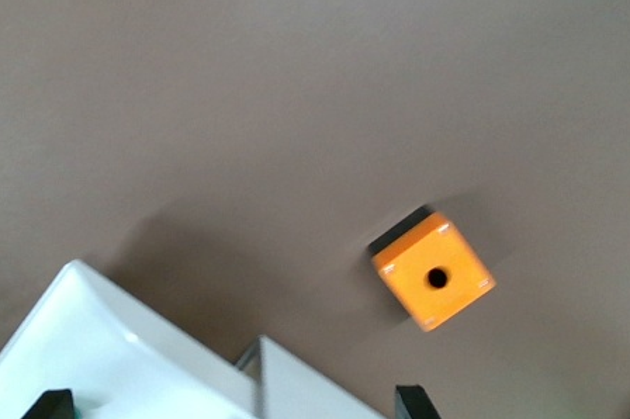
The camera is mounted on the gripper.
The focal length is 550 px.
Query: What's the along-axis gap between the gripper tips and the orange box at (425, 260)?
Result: 30.7 cm.
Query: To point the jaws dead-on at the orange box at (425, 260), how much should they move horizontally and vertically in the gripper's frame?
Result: Right by 14.8 cm and down by 3.0 cm.
